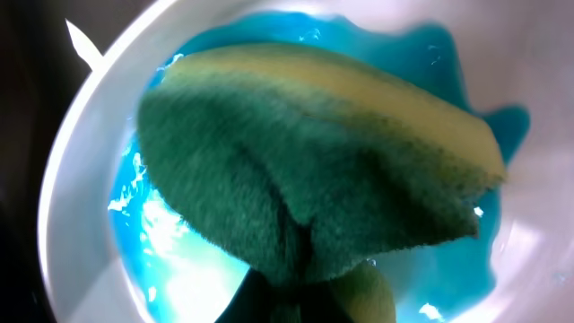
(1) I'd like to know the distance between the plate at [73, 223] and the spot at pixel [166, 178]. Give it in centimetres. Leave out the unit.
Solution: 3.5
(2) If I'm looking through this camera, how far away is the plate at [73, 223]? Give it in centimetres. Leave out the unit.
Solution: 9.0
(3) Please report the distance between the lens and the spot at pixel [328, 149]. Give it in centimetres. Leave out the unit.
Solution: 7.8
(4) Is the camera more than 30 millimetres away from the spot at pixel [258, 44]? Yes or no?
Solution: yes
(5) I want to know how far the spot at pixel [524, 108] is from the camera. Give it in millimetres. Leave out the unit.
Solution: 88
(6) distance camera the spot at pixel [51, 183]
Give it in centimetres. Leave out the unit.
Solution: 8.2
